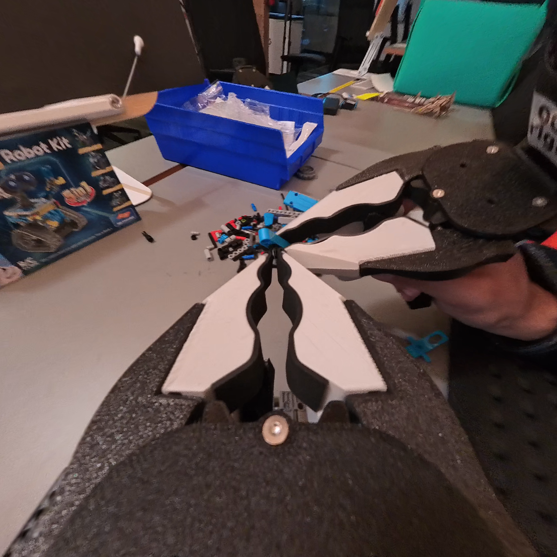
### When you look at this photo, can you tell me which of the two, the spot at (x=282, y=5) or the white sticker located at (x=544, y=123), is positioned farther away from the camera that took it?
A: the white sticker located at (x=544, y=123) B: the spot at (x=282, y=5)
B: the spot at (x=282, y=5)

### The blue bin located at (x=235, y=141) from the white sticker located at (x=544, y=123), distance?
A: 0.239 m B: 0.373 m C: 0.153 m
B: 0.373 m

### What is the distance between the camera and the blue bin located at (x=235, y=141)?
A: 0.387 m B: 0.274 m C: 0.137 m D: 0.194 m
A: 0.387 m

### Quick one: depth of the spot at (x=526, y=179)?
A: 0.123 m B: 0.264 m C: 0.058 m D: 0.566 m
A: 0.123 m

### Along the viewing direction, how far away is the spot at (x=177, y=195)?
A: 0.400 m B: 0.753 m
A: 0.400 m

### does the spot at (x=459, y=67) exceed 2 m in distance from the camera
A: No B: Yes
A: No

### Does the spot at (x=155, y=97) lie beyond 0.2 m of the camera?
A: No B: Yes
B: Yes

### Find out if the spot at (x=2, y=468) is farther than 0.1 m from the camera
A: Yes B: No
A: Yes

